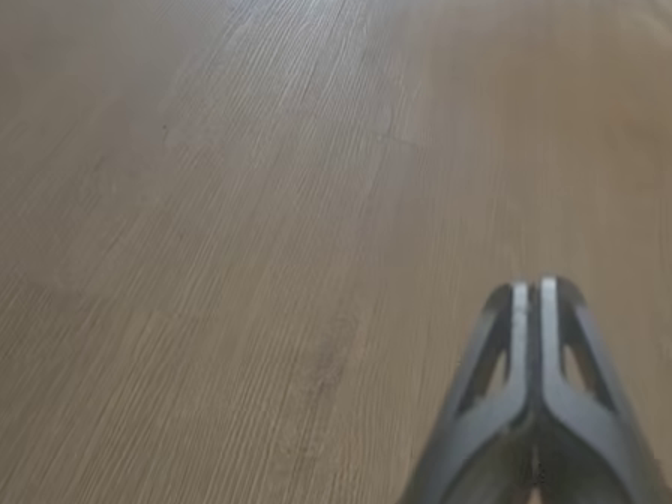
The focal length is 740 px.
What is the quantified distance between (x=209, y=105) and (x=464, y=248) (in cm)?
32.1

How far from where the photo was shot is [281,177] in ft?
2.627

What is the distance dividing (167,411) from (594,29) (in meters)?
0.932

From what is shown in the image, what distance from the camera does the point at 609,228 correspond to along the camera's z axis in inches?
32.69

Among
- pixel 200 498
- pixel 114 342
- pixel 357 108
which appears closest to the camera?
pixel 200 498

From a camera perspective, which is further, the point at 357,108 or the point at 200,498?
the point at 357,108

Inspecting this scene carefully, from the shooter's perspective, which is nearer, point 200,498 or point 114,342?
point 200,498

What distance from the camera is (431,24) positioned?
1076mm

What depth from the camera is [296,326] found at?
2.220ft

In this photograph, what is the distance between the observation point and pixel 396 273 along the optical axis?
28.92 inches

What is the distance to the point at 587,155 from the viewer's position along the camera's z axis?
0.926 metres

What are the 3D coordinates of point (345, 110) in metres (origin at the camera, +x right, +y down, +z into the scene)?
(0.011, -0.170, 0.898)

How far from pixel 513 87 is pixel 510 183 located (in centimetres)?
20.9

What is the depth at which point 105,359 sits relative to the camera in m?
0.631

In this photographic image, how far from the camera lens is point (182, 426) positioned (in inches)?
23.53

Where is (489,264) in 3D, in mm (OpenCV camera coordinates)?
(156, 14, 761)

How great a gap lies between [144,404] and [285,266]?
0.176 metres

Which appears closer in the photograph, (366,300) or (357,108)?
(366,300)

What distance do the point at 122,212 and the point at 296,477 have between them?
0.303 meters

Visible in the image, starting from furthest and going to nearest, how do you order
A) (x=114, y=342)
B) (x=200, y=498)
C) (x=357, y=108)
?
(x=357, y=108), (x=114, y=342), (x=200, y=498)

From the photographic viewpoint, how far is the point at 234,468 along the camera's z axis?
0.578m

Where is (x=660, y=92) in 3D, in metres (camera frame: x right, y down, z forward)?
(0.504, -0.256, 1.077)

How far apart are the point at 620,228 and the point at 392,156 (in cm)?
28.4
